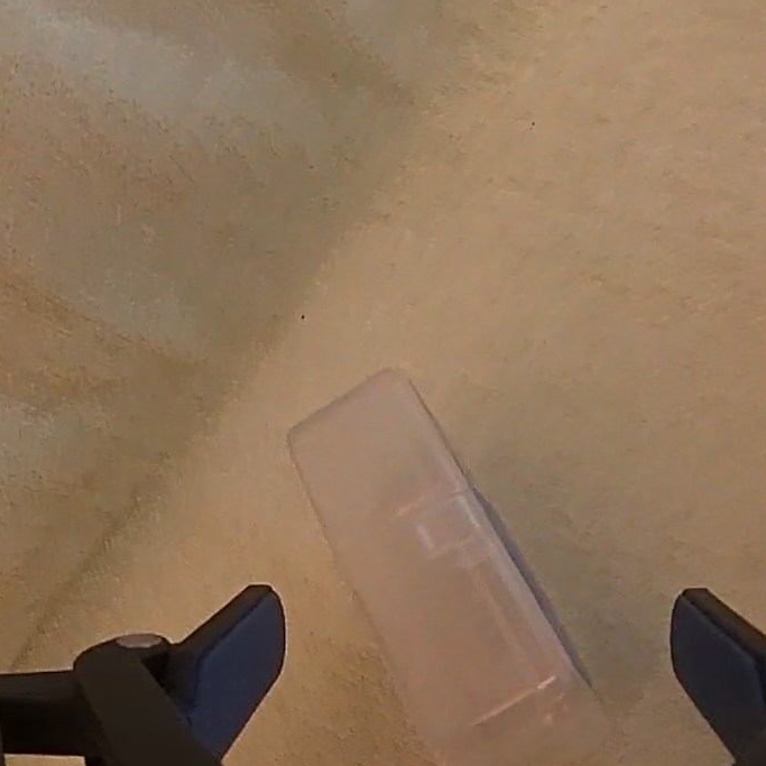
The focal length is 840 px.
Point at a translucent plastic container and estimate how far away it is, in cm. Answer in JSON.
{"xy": [496, 694], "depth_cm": 14.5}
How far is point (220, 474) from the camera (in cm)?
25.2
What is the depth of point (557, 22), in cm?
30.6
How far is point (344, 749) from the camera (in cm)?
21.0
